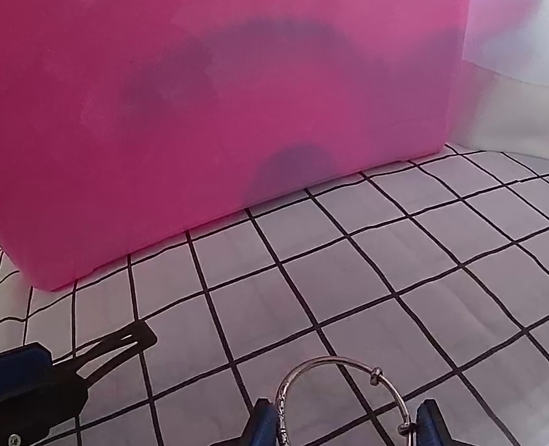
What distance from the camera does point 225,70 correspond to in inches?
7.09

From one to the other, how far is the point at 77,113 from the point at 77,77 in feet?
0.059

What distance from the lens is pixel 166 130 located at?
189 millimetres

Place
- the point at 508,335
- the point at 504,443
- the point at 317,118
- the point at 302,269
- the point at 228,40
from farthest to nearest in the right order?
the point at 317,118, the point at 302,269, the point at 228,40, the point at 508,335, the point at 504,443

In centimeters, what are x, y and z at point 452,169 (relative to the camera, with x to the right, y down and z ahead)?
(11.6, -4.0, 24.9)

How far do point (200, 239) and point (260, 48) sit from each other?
0.111 meters

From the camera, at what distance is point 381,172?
0.837 ft

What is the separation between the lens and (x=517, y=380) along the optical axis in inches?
4.83

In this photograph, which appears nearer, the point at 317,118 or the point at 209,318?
the point at 209,318

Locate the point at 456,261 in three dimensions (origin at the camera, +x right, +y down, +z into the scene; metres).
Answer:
(0.088, 0.017, 0.180)

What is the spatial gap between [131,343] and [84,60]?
0.132 m

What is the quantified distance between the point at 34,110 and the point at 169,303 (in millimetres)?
118

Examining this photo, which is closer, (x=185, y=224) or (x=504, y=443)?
(x=504, y=443)

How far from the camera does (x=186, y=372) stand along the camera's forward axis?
0.156 m

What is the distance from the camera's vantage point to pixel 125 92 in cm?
16.9

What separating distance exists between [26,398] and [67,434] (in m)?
0.050

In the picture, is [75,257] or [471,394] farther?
[75,257]

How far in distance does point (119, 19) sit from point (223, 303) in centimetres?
14.0

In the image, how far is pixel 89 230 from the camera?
206 millimetres

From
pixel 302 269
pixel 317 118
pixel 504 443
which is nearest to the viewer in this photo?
pixel 504 443

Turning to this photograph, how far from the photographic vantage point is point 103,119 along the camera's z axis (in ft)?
0.568

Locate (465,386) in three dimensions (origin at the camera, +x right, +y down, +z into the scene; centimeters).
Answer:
(7.1, 5.9, 12.6)

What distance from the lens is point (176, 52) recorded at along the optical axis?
0.166m
